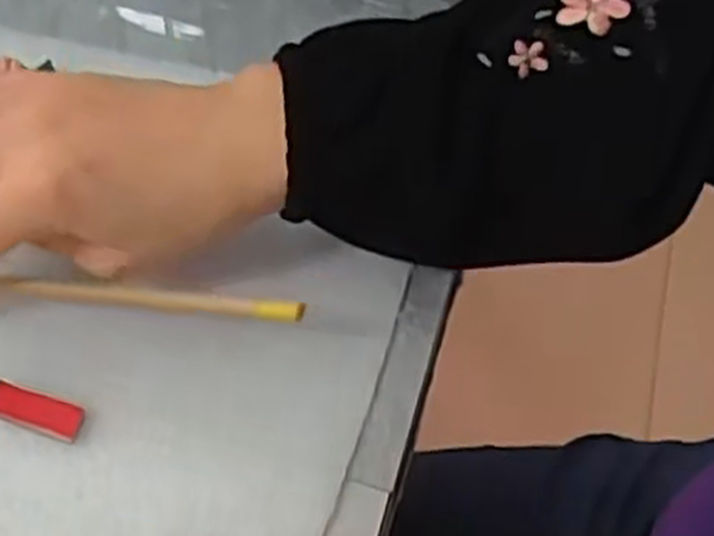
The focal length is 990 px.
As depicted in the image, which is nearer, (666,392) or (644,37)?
(644,37)

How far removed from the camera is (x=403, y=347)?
38.0 centimetres

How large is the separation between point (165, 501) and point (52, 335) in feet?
0.251

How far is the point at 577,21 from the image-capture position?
35.2cm

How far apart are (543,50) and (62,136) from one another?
0.166 m

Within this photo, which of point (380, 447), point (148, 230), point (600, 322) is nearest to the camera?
point (148, 230)

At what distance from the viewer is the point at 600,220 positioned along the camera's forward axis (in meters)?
0.372

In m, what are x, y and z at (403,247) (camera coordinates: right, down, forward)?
(0.017, -0.008, 0.366)

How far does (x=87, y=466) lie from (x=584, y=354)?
1.334 feet

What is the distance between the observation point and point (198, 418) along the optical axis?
0.356 metres

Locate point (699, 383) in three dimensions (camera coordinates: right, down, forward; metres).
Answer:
(0.228, 0.076, 0.659)

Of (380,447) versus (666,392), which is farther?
(666,392)

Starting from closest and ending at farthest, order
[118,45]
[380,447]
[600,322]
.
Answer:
[380,447], [118,45], [600,322]

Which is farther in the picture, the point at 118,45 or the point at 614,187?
the point at 118,45

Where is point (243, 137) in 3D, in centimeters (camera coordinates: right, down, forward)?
(-3.8, -4.3, 32.5)

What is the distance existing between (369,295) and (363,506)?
0.081m

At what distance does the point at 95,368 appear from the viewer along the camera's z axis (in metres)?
0.362

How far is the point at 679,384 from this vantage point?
0.662 meters

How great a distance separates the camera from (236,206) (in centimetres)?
32.4

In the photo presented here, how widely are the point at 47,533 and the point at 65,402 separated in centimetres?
4.5

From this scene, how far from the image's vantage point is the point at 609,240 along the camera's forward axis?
0.379m

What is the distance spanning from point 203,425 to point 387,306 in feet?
0.272

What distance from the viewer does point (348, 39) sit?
0.357 m
